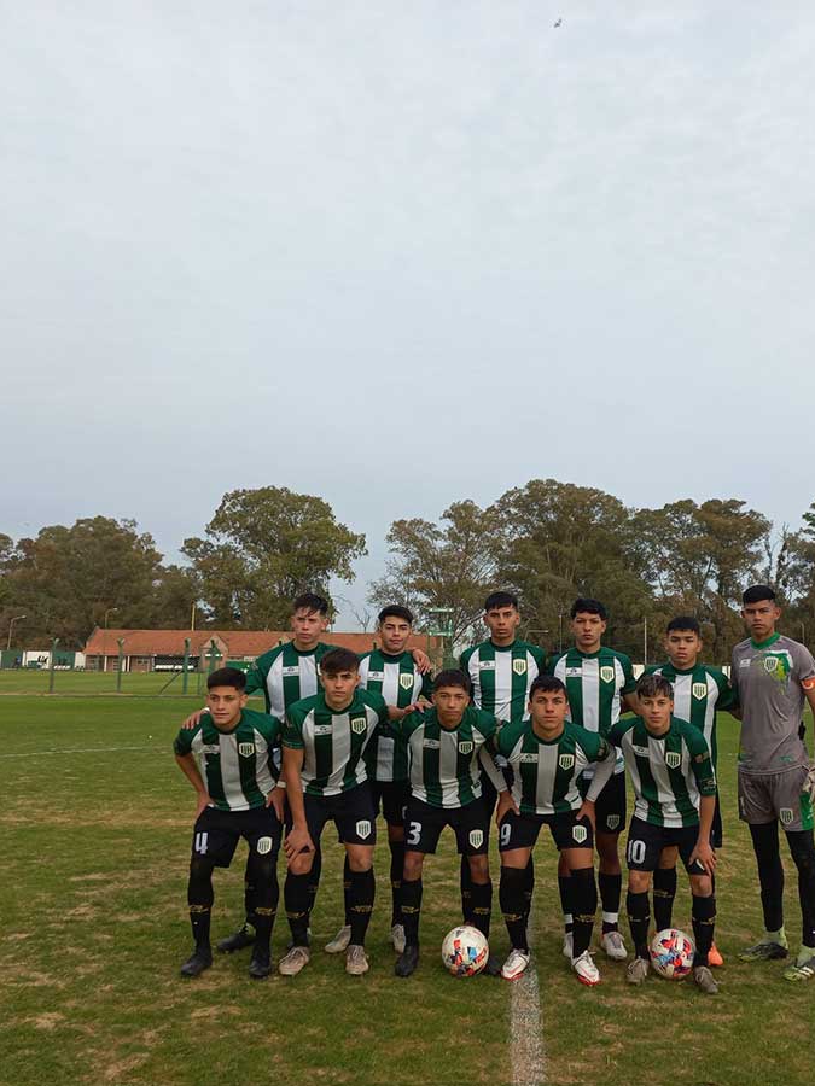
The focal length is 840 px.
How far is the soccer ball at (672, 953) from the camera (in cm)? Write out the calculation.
Edge pixels: (672, 928), (672, 979)
Actual size ≈ 29.3 cm
Apparent size = 979 − 928 = 51 px
Depth = focal length × actual size / apparent size = 840 × 29.3 / 51 = 482.6 cm
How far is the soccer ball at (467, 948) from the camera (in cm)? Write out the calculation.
Edge pixels: (464, 924), (464, 977)
Actual size ≈ 30.2 cm
Apparent size = 977 − 924 = 53 px
Depth = focal length × actual size / apparent size = 840 × 30.2 / 53 = 478.6 cm
